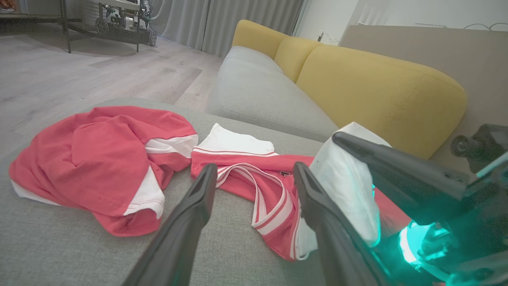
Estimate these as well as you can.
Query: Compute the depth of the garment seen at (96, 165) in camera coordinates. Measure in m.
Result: 0.190
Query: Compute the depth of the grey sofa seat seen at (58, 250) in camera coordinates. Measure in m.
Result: 0.163
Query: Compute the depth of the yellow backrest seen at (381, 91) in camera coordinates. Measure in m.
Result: 0.707
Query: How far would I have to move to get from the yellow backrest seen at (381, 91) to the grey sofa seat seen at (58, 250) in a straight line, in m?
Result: 0.889
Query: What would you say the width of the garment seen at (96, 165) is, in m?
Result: 0.159
